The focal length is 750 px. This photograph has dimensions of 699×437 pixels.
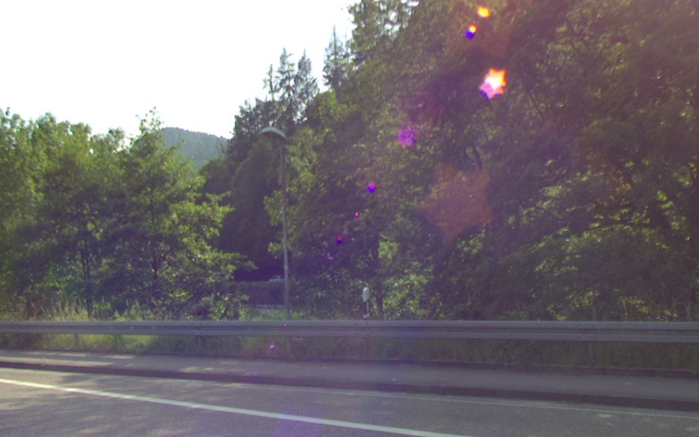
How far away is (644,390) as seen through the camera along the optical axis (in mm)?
10511

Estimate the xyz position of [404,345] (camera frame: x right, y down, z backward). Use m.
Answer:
(1.03, 2.32, -13.94)

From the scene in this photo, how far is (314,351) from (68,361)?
5.82 metres

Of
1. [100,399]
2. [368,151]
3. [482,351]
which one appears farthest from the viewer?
[368,151]

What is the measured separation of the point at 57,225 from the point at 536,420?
20.1 metres

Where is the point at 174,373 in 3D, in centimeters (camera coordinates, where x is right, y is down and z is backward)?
(-330, 282, -1364)

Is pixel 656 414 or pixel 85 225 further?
pixel 85 225

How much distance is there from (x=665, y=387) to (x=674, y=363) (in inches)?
29.8

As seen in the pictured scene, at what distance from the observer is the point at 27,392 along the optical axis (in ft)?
39.9

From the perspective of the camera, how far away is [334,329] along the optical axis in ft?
46.4

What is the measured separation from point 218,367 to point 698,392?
814 cm

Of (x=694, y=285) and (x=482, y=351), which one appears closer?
(x=694, y=285)

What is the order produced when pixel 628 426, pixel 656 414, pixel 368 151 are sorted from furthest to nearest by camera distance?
pixel 368 151
pixel 656 414
pixel 628 426

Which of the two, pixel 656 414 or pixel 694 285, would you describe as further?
pixel 694 285

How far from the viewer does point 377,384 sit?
11796 millimetres

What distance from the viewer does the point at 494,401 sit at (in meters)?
10.7

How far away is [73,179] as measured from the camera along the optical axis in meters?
26.3

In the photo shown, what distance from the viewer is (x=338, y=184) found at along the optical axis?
23764 mm

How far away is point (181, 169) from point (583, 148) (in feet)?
52.9

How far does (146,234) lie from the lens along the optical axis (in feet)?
78.4

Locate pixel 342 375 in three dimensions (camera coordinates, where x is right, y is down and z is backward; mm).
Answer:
(-130, 2634, -12730)

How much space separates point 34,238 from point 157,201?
15.4ft

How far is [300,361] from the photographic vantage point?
46.6 feet
